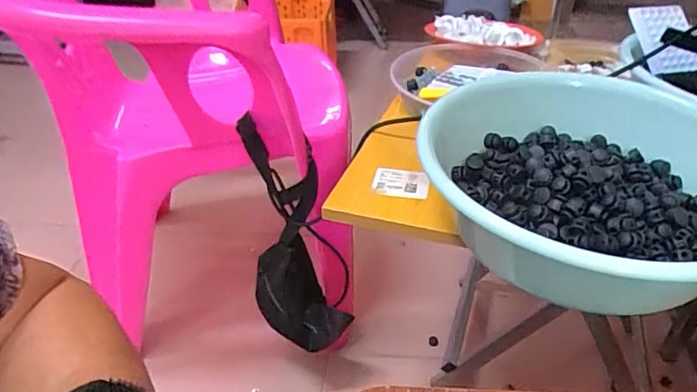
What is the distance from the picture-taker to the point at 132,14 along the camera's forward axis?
2.157 feet

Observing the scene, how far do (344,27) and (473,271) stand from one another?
1633mm

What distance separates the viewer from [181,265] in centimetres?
128.3

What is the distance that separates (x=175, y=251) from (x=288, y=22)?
3.038ft

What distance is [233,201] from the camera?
52.86 inches

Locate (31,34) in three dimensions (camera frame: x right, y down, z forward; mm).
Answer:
(-423, -217, 736)

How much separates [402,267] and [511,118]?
2.144 ft

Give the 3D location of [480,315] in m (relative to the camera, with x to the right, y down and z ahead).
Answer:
(0.292, 0.263, 1.096)

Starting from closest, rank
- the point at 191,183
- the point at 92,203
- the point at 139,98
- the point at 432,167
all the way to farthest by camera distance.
the point at 432,167 < the point at 92,203 < the point at 139,98 < the point at 191,183

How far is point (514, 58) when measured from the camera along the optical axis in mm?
770

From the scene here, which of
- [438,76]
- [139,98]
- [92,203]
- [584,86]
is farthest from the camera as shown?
[139,98]

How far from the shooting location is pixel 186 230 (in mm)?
1342

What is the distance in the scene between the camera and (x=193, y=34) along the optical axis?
0.64 metres

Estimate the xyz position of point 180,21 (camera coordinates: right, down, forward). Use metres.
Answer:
(-0.203, -0.214, 0.648)

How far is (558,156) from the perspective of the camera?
47.0 centimetres

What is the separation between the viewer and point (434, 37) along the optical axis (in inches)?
35.11

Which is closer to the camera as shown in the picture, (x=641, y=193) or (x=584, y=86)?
(x=641, y=193)

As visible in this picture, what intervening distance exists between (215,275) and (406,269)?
0.45 meters

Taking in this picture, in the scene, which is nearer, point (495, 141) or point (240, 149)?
point (495, 141)

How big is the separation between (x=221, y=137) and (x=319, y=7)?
139.7 cm

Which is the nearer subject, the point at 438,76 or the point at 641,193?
the point at 641,193

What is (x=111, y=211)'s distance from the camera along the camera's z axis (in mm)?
857

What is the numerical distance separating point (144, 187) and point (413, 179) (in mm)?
510
